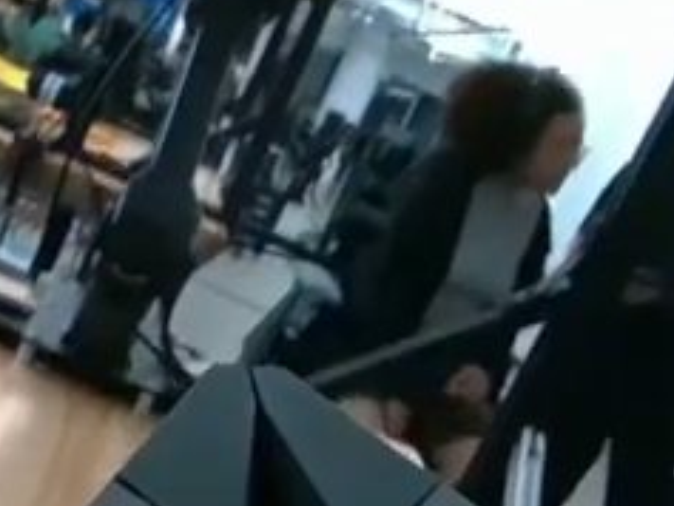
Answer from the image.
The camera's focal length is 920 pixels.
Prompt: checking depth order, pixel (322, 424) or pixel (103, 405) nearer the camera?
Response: Pixel (322, 424) is the nearer one.

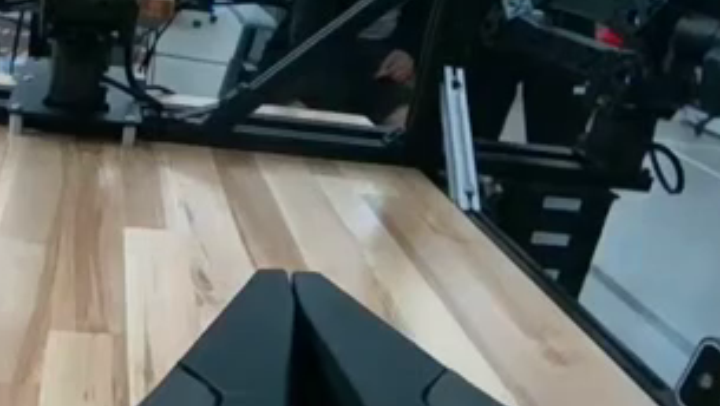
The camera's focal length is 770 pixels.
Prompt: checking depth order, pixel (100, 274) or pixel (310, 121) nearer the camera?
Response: Pixel (100, 274) is the nearer one.

